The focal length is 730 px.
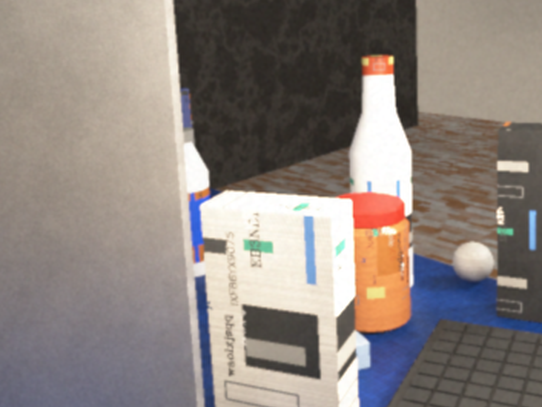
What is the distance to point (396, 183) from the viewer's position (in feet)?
2.305

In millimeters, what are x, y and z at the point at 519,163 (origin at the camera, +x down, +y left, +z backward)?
(-34, -212, -620)

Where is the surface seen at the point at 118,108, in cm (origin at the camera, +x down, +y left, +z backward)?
(-4.2, 6.6, -31.8)

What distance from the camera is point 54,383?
348 millimetres

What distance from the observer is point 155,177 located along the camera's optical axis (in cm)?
32.9

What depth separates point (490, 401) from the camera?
51.3 cm

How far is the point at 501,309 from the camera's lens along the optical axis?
0.664 meters

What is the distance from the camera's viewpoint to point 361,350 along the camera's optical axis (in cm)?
58.9

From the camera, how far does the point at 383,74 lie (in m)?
0.686

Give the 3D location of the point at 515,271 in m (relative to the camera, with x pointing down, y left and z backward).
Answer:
(0.059, -0.215, -0.648)

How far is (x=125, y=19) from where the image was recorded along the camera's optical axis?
1.012ft

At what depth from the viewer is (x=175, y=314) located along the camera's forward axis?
34.8 cm
